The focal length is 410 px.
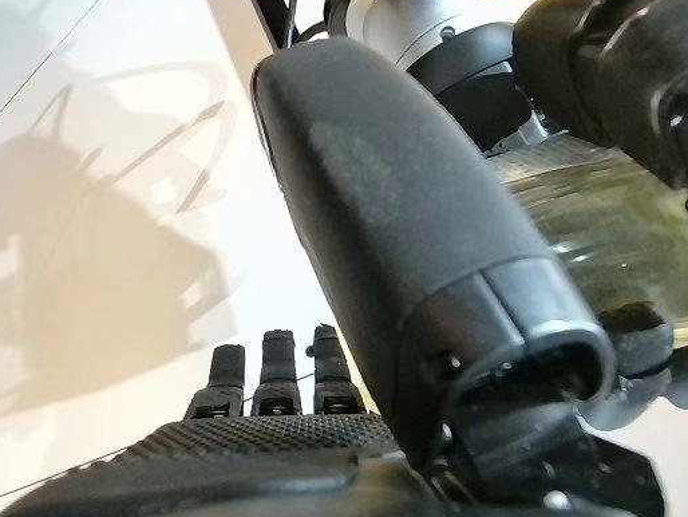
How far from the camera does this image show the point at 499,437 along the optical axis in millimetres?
54

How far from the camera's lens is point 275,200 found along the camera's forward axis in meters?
0.331

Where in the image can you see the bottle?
[608, 232]

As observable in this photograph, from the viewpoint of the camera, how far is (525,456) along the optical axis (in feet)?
0.175

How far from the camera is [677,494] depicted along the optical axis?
10.33 inches
